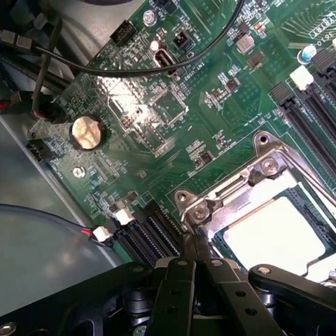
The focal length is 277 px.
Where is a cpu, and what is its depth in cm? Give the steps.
Position in the image: (273, 235)
Opposite edges: (244, 266), (307, 222)
Span in pixels = √((307 - 244)² + (266 - 222)²) = 77 px
Actual span ≈ 4.2 cm
Distance = focal length × actual span / span in pixels = 277 × 4.2 / 77 = 15.1 cm
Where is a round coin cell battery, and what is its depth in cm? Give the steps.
Position in the image: (87, 132)
Opposite edges: (84, 150), (90, 115)
Span in pixels = √((90 - 84)² + (150 - 115)²) = 36 px
Actual span ≈ 2.2 cm
Distance = focal length × actual span / span in pixels = 277 × 2.2 / 36 = 16.9 cm
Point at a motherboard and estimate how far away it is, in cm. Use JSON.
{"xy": [179, 104], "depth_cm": 15.5}
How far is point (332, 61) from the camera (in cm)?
11.4
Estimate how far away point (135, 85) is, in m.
0.159
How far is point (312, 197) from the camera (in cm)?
14.3
